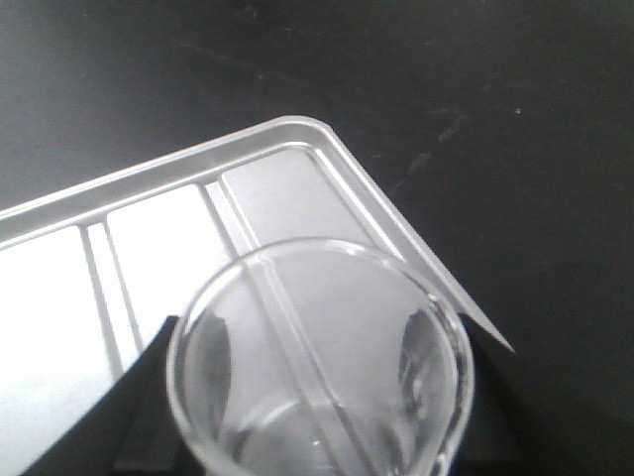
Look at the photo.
By my estimate, pixel (60,409) is 14.3 centimetres from the camera.
The difference in camera distance, pixel (399,300) minus pixel (493,361), is 2.0 centimetres.
Pixel (421,112) appears at a camera distance of 23.1 centimetres.
